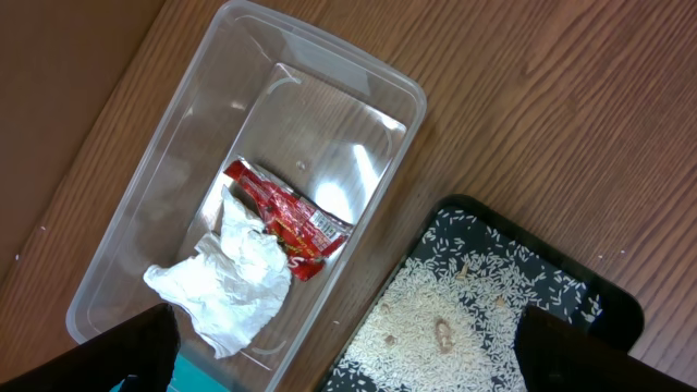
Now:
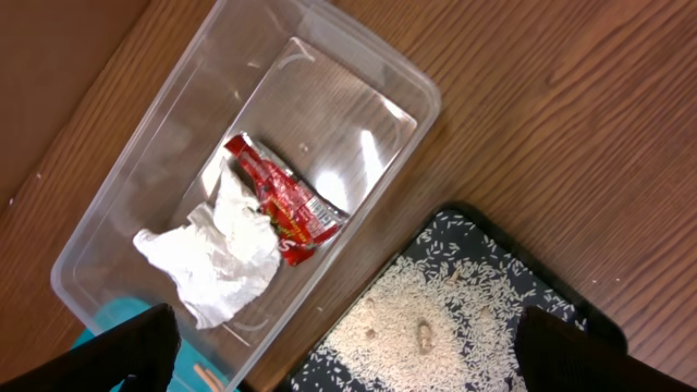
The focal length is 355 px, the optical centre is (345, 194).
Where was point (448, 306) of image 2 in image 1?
[462, 301]
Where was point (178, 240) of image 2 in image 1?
[187, 270]
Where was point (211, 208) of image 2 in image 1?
[217, 236]
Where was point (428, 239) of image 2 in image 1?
[433, 237]
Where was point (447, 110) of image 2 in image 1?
[433, 112]
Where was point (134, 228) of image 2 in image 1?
[143, 265]
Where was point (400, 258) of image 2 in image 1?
[408, 260]
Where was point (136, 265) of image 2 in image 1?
[148, 301]
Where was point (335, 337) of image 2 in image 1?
[355, 348]
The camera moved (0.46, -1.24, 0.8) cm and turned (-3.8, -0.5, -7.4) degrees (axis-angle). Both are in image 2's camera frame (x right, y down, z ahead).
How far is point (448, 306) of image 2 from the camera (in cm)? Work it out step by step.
In image 1: (462, 301)
Lens distortion: small
With the camera's turn undone = (462, 301) rotated by (3.8, 0.5, 7.4) degrees = (450, 290)
Disparity in y = 290 − 306 = -16 px
Pixels from centre = 290 − 194 = 96 px
Depth = (focal length × move down − pixels from centre × move ahead) / disparity = (355 × (-1.24) − 96 × 0.8) / (-16) = (-440.2 − 76.8) / (-16) = -517 / (-16) = 32.3 cm
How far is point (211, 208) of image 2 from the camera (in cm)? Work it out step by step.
In image 1: (217, 236)
Lens distortion: small
With the camera's turn undone = (217, 236) rotated by (3.8, 0.5, 7.4) degrees = (218, 196)
Disparity in y = 196 − 208 = -12 px
Pixels from centre = 196 − 194 = 2 px
Depth = (focal length × move down − pixels from centre × move ahead) / disparity = (355 × (-1.24) − 2 × 0.8) / (-12) = (-440.2 − 1.6) / (-12) = -441.8 / (-12) = 36.8 cm
